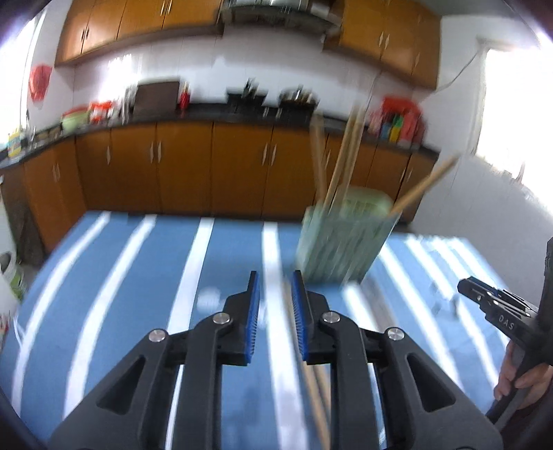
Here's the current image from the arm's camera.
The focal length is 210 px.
The spot at pixel [409, 243] and the spot at pixel [206, 168] differ in depth, and the closer of them is the spot at pixel [409, 243].
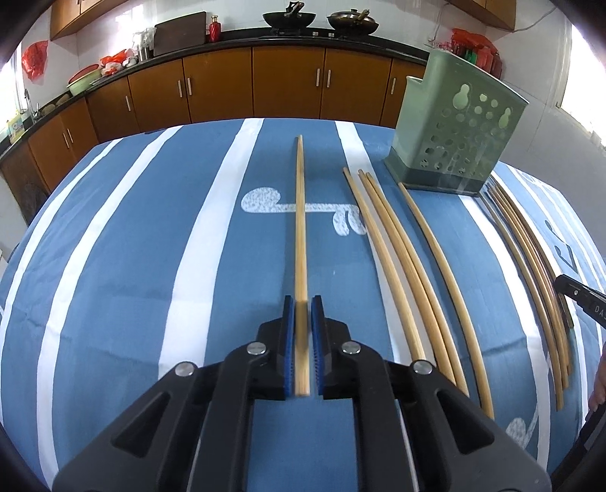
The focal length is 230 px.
The spot at pixel [200, 140] and the spot at pixel [408, 333] differ in depth, and the closer of them is the spot at pixel [408, 333].
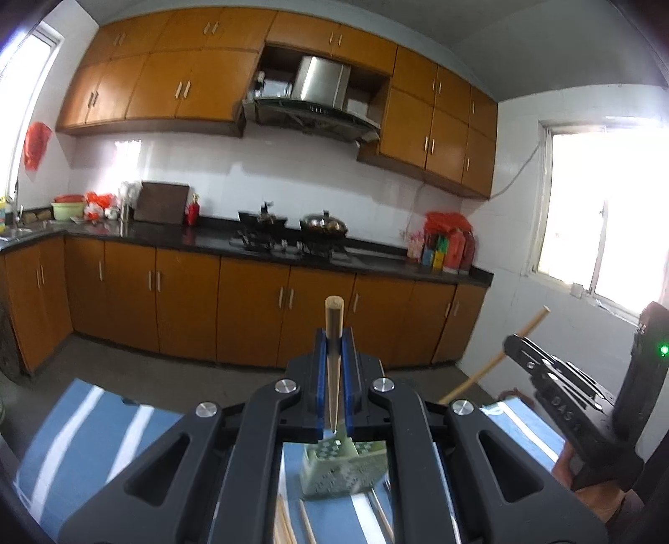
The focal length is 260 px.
The spot at pixel [388, 75] and the spot at pixel [494, 152] differ in depth, and the closer of them is the spot at pixel [388, 75].
